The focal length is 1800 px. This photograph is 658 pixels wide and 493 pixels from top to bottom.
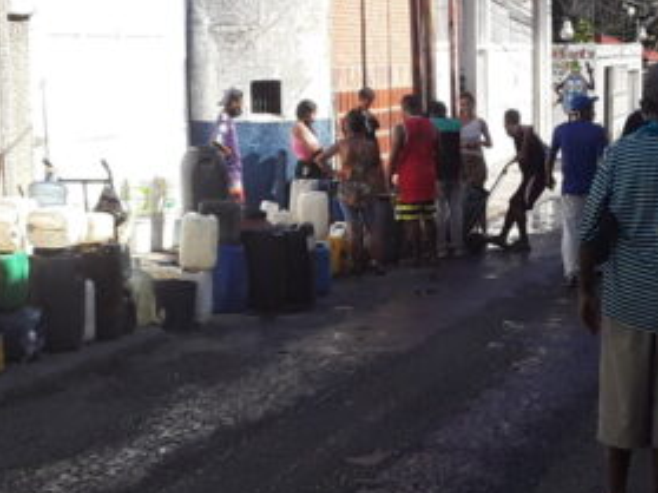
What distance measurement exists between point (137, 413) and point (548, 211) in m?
16.7

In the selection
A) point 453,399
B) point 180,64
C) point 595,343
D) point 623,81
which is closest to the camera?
point 453,399

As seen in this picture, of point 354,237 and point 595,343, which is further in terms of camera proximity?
point 354,237

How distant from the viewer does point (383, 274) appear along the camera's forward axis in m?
18.6

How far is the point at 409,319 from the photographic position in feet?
49.7

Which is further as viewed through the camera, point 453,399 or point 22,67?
point 22,67

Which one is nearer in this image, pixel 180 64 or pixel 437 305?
pixel 437 305

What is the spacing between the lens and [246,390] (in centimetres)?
1186

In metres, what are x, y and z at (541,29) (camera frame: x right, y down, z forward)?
(4.82, -4.93, 40.69)

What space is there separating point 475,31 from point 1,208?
73.6 feet

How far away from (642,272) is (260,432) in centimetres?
326

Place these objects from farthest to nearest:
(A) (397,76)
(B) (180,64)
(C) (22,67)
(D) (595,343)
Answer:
(A) (397,76), (B) (180,64), (C) (22,67), (D) (595,343)

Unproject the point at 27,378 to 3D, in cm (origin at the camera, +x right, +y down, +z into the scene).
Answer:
(-201, 88, 1213)

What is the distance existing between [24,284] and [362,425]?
3.47 metres

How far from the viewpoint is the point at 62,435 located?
10.4 metres

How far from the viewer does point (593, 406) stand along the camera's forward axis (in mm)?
11059

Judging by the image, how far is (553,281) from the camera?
17.6 m

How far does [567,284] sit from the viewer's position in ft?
56.4

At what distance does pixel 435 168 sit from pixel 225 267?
13.1 feet

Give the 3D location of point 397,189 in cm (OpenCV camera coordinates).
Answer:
(73, -60, 1900)

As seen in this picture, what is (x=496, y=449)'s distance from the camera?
9.76m

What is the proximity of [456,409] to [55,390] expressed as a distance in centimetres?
283

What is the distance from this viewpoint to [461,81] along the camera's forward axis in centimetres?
3354
